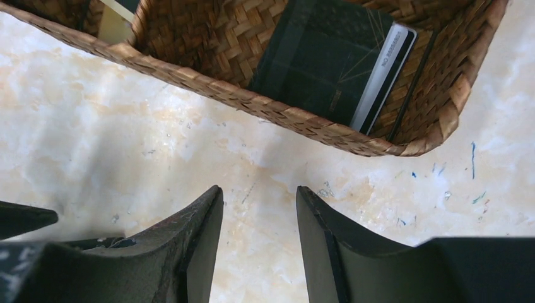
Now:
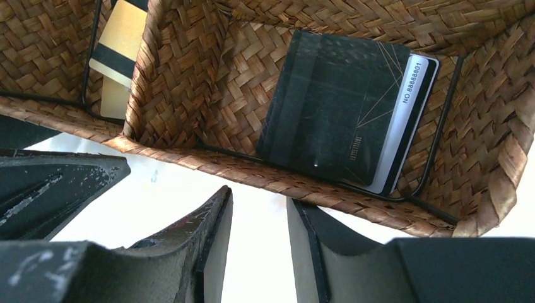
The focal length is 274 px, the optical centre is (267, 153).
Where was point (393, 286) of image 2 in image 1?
on the gripper
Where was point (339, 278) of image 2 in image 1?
on the gripper
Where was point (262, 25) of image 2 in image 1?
out of view
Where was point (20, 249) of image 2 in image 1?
on the gripper
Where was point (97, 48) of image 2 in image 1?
out of view
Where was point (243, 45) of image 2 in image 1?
out of view
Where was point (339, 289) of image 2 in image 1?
on the gripper
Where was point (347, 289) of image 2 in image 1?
on the gripper
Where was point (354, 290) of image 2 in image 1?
on the gripper
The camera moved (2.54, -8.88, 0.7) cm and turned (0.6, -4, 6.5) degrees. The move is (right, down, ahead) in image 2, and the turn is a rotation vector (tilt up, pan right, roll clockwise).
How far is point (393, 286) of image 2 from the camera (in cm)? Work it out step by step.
In image 1: it moves with the camera, so can't triangulate
Estimated depth ≈ 3.6 cm
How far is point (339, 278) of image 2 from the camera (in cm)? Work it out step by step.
In image 1: it moves with the camera, so can't triangulate
Estimated depth ≈ 5.1 cm
